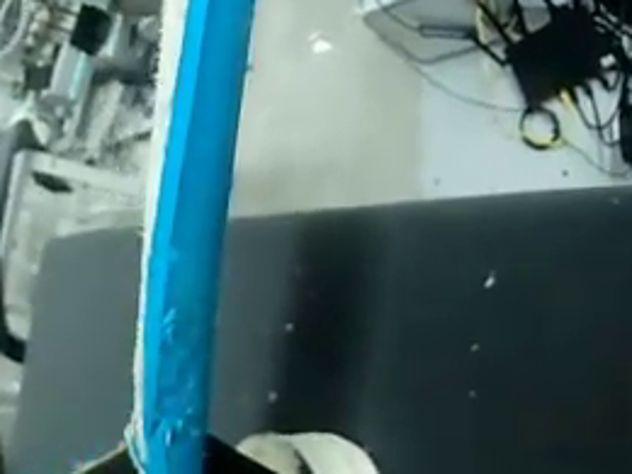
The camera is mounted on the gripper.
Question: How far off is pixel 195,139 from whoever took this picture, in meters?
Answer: 0.066 m

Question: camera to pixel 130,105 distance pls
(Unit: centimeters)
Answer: 234.5 cm

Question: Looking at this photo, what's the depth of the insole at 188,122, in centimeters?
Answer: 6.5 cm

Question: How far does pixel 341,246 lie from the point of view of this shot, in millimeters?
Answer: 287 mm

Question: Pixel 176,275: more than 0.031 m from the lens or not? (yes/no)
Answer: Yes

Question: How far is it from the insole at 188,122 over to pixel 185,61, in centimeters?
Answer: 0.9 cm

